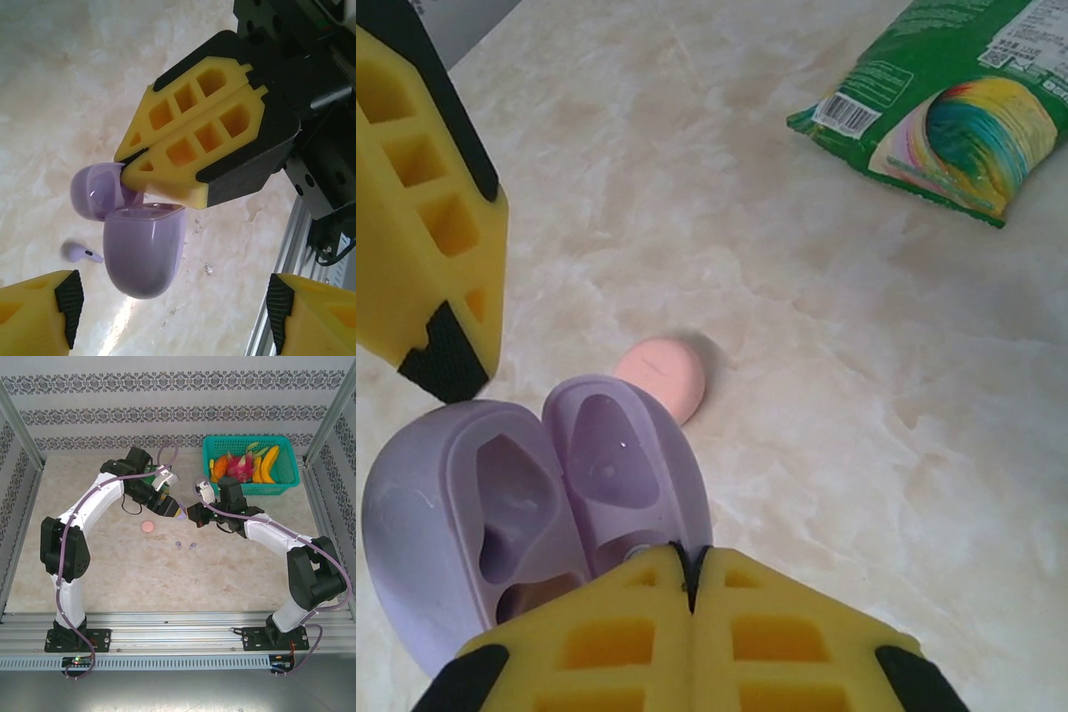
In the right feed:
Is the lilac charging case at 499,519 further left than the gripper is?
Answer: yep
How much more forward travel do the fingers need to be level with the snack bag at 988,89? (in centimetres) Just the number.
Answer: 22.9
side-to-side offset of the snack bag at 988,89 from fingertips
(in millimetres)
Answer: right by 139
